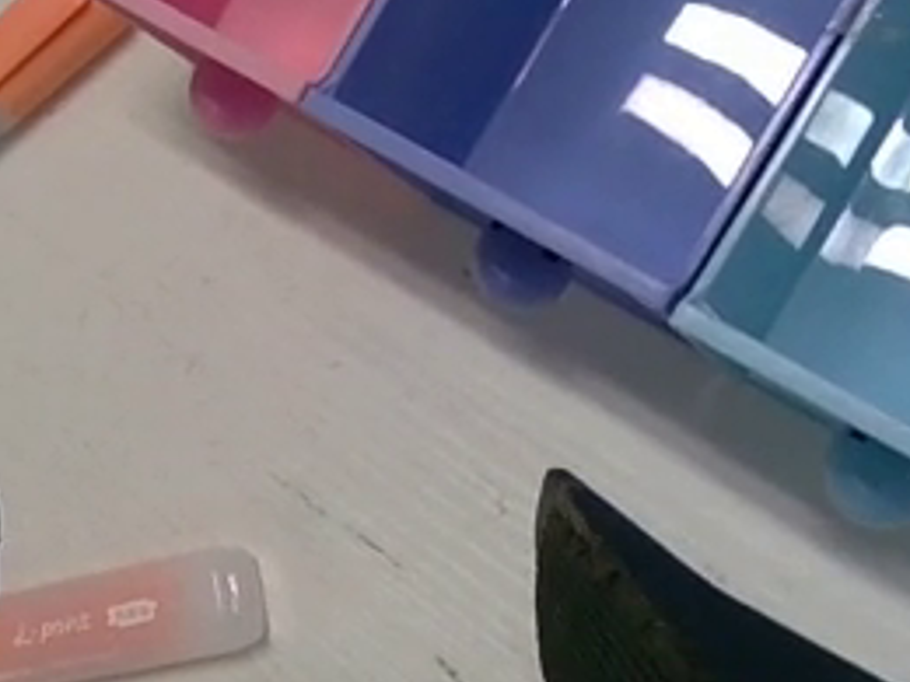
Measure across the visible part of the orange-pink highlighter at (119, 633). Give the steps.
Physical size ≈ 2.2 cm
Edges: (108, 576), (127, 672)
Size in pixels = √((127 − 108)² + (672 − 576)²) = 98 px
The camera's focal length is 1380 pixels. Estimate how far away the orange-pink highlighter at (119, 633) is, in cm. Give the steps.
Distance from the camera = focal length × physical size / size in pixels = 1380 × 2.2 / 98 = 31.0 cm
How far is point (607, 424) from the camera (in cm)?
28.8
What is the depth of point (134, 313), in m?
0.336
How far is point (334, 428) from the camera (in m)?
0.311
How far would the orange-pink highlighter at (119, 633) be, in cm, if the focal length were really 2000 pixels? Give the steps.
Distance from the camera = focal length × physical size / size in pixels = 2000 × 2.2 / 98 = 44.9 cm
